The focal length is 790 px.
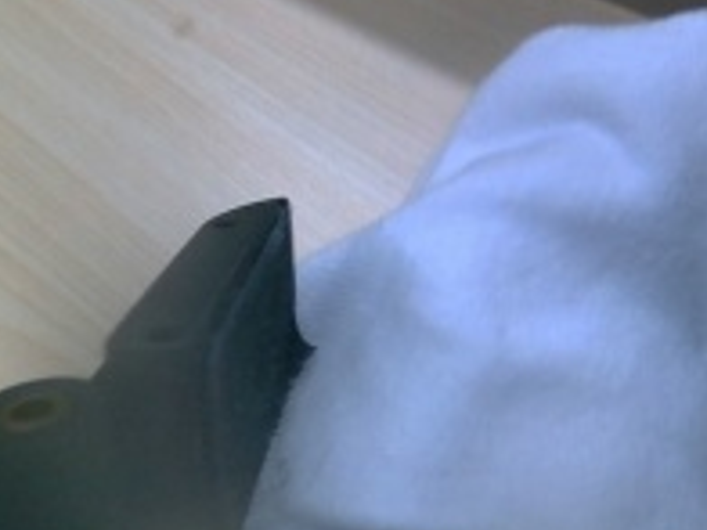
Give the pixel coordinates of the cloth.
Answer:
(586, 207)

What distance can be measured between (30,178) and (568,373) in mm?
140

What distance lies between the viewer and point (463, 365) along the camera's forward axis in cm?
9.0

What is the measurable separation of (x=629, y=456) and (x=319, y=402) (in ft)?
0.119

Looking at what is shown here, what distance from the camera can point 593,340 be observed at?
0.295 ft

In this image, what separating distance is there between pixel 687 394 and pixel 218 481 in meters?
0.053

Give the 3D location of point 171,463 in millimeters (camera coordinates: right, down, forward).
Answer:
(-15, 17, 70)

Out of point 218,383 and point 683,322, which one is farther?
point 683,322

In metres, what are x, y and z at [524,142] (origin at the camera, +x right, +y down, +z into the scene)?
(0.024, -0.017, 0.105)

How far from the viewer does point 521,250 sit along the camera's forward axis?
9.4 centimetres

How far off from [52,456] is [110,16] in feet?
0.532

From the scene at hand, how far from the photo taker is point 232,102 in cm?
17.8

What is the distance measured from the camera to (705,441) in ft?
0.281

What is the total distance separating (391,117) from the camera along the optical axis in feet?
0.536

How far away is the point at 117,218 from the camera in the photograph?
17.4 centimetres

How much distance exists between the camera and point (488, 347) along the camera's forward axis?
9.0 centimetres

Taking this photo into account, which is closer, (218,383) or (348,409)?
(218,383)

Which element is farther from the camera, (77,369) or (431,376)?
(77,369)
